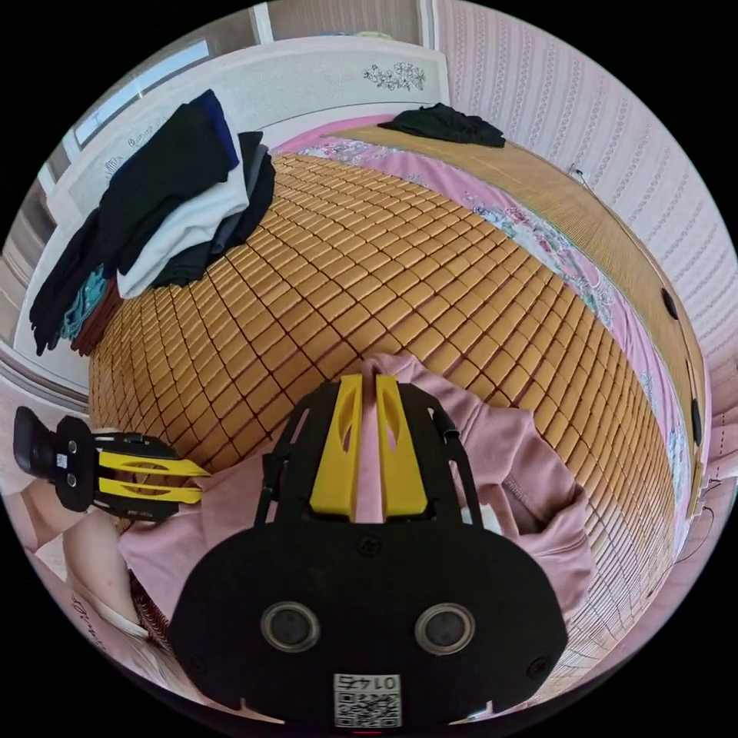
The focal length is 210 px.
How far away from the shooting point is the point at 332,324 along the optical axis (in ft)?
0.978

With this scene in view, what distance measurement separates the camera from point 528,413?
8.78 inches

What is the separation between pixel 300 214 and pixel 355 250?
201 mm

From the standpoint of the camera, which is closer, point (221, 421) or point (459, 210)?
point (221, 421)

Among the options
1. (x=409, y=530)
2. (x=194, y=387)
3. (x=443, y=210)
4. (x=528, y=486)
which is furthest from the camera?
(x=443, y=210)

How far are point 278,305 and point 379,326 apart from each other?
163 mm

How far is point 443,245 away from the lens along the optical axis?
35.3cm

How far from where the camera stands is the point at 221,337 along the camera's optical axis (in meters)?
0.297

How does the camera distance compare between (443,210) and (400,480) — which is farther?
(443,210)

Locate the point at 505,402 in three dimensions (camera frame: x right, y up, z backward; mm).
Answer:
(184, -35, -259)

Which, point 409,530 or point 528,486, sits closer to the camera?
point 409,530

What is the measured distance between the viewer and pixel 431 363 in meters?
0.279

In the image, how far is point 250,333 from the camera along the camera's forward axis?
297mm

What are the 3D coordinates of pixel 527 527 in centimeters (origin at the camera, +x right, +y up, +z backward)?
(21.0, -20.1, -19.8)

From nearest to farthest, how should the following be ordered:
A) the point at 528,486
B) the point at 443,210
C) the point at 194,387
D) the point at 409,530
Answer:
the point at 409,530 → the point at 528,486 → the point at 194,387 → the point at 443,210

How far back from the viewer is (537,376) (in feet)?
0.884

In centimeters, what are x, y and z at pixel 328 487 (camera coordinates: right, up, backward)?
(-1.4, -3.6, -6.4)

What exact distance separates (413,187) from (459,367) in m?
0.507

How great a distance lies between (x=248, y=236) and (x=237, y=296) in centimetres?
17.5

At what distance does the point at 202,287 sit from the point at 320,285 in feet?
0.864

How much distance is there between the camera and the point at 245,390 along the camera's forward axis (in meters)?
0.270

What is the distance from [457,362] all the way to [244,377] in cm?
29.8

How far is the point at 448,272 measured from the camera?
32.8 cm
